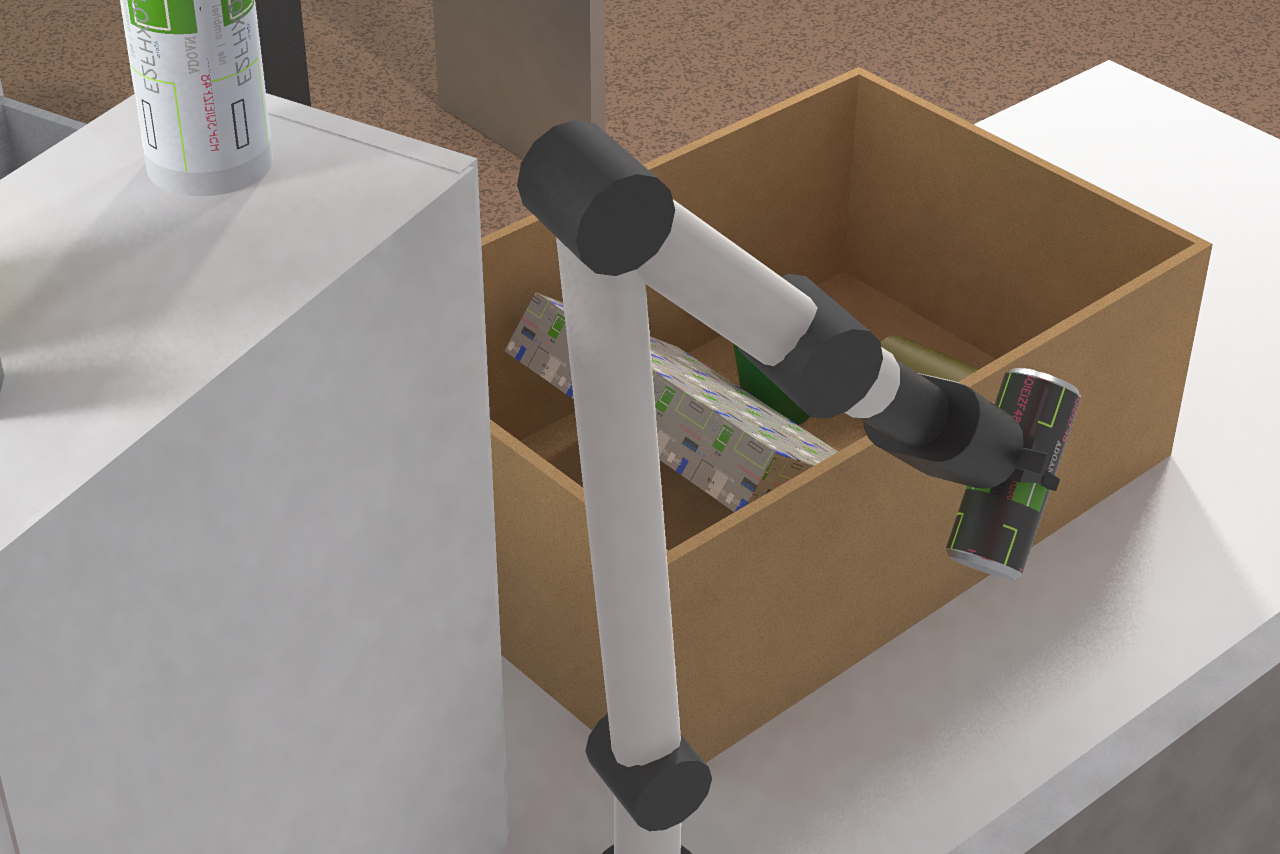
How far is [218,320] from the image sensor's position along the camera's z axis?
3.543ft

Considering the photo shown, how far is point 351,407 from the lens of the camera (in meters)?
1.16

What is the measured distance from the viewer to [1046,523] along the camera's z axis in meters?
1.79

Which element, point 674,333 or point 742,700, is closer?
point 742,700

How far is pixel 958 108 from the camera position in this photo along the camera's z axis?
418.8 centimetres

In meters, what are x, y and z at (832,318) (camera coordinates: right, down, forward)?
(0.107, -0.060, 1.195)

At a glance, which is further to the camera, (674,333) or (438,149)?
(674,333)

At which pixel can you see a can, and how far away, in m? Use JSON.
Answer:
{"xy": [1013, 505], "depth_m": 1.412}

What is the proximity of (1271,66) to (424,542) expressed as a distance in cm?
344.1

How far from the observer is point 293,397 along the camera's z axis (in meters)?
1.11

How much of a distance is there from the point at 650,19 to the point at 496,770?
125.50 inches

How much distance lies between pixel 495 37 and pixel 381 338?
284.2cm

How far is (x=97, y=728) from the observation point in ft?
3.44

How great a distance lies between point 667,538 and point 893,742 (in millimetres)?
285

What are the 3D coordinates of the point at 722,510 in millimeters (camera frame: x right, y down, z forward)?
(70, 71, 1827)

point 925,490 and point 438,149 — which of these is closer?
point 438,149

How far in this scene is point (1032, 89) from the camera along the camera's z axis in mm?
4249

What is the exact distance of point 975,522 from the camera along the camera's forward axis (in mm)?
1416
